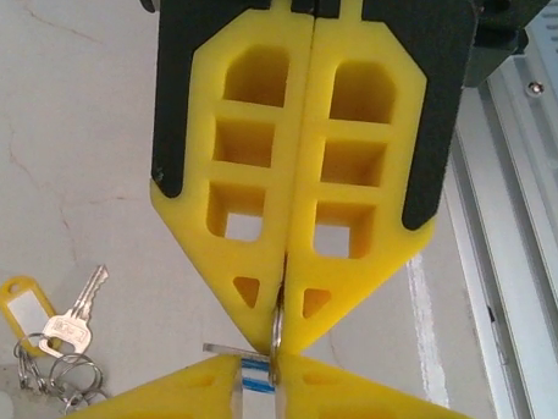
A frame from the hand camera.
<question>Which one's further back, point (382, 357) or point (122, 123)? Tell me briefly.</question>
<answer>It's point (122, 123).</answer>
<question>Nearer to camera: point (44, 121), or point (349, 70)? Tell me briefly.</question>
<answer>It looks like point (349, 70) is nearer.</answer>
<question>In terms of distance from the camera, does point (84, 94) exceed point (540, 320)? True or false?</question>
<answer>True.</answer>
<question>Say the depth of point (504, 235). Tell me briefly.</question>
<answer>It's about 0.285 metres away.</answer>
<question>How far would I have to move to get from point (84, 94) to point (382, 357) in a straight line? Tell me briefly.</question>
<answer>They're about 0.245 metres apart.</answer>
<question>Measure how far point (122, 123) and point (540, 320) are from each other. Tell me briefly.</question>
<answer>About 0.269 metres.</answer>
